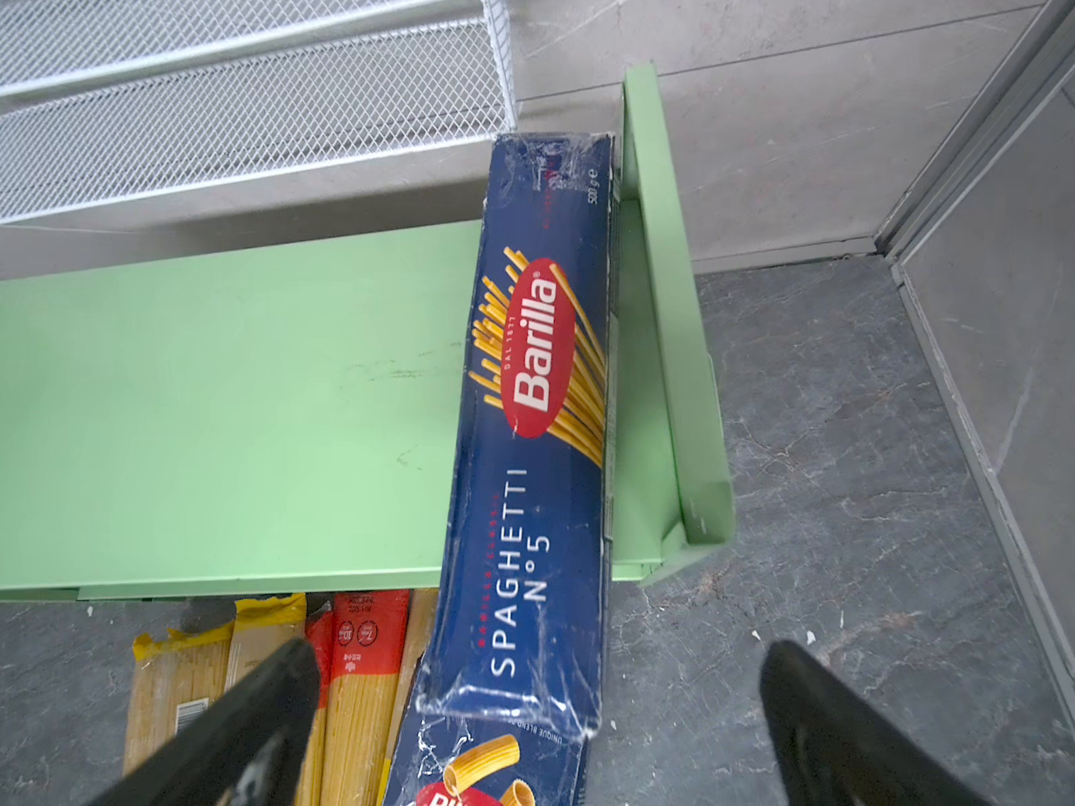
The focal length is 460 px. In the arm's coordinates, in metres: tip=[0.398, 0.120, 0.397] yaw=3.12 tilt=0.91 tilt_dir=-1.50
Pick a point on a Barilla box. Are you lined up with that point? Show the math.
Barilla box: pixel (513, 657)
Where the gripper would land if it went straight down: (573, 646)
Gap right in the picture ≈ -0.022 m
Gap up in the picture ≈ -0.003 m
Picture right, in the arm's axes = (cos(yaw), sin(yaw)) = (cos(3.12), sin(3.12)) = (-1.000, 0.022)
Picture up, in the arm's axes = (-sin(yaw), cos(yaw)) = (-0.022, -1.000)
Move = gap right × picture right + gap up × picture up = -0.022 × (-1.000, 0.022) + (-0.003) × (-0.022, -1.000) = (0.022, 0.003) m
Target = tip + move = (0.398, 0.120) + (0.022, 0.003) = (0.420, 0.123) m
Distance to move = √(0.022² + 0.003²) = 0.022 m
Lined up (within 0.02 m)? 0.022 ≥ 0.02, so no
